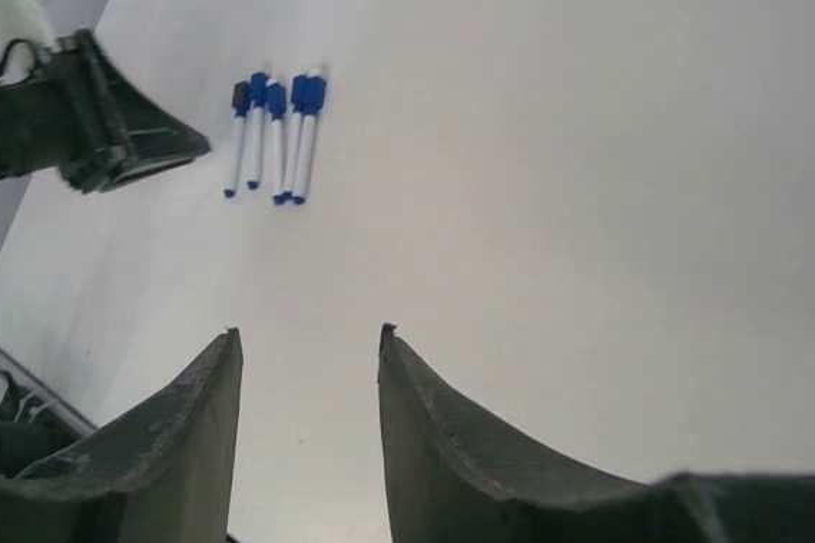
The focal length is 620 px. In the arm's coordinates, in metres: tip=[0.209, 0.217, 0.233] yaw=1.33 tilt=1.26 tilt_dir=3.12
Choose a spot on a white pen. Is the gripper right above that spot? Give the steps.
White pen: pixel (258, 95)
Going straight down, the gripper lands at: (555, 410)
Gap right in the image ≈ -0.210 m
Gap up in the image ≈ 0.272 m
Image right, in the arm's axes = (cos(yaw), sin(yaw)) = (cos(1.33), sin(1.33)) = (0.238, 0.971)
Image up, in the arm's axes = (-sin(yaw), cos(yaw)) = (-0.971, 0.238)
Move = gap right × image right + gap up × image up = -0.210 × (0.238, 0.971) + 0.272 × (-0.971, 0.238) = (-0.314, -0.139) m
Goal = tip + move = (0.209, 0.217) + (-0.314, -0.139) = (-0.105, 0.078) m
Length of the move = √((-0.314)² + (-0.139)²) = 0.343 m
Lined up (within 0.02 m)? 0.343 ≥ 0.02, so no
